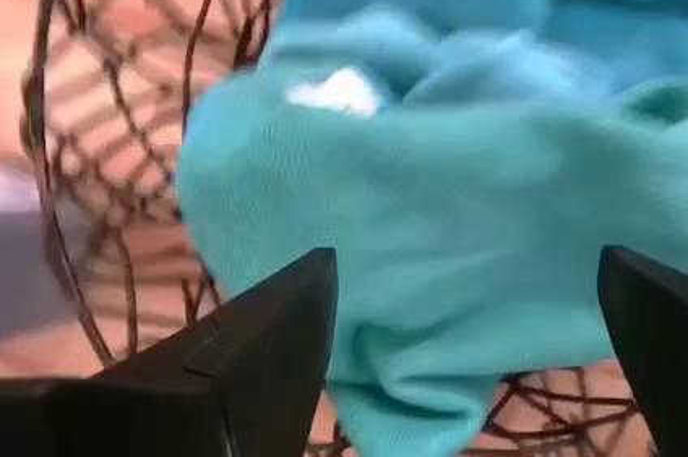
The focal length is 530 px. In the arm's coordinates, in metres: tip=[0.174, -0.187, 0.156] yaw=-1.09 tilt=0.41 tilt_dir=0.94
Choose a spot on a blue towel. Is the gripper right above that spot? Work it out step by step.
Blue towel: pixel (448, 162)
Where the gripper would land: (491, 240)
Offset right in the picture ≈ -0.012 m
Offset up in the picture ≈ 0.024 m
Picture right, in the arm's axes = (cos(yaw), sin(yaw)) = (cos(-1.09), sin(-1.09)) = (0.462, -0.887)
Picture up, in the arm's axes = (-sin(yaw), cos(yaw)) = (0.887, 0.462)
Move = offset right · picture right + offset up · picture up = -0.012 · (0.462, -0.887) + 0.024 · (0.887, 0.462) = (0.016, 0.022) m
Target = tip + move = (0.174, -0.187) + (0.016, 0.022) = (0.190, -0.165) m
Length of the move = √(0.016² + 0.022²) = 0.027 m
Lined up (within 0.02 m)? 0.027 ≥ 0.02, so no
